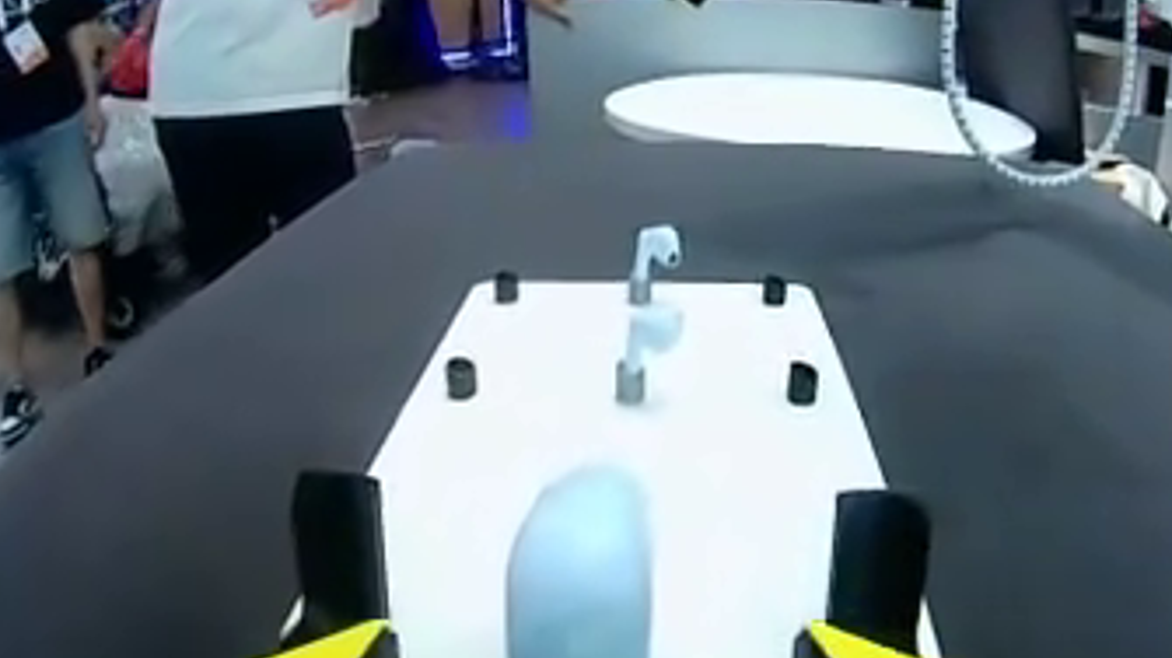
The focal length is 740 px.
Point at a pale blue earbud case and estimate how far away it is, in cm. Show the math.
Pixel: (579, 614)
Edges: (505, 621), (648, 621)
Apparent span = 648 - 505 = 143 px
True span: about 2.1 cm
Distance = focal length * true span / apparent span = 740 * 2.1 / 143 = 10.9 cm
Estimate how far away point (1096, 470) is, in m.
0.205
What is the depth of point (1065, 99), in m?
0.791
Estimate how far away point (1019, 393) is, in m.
0.253
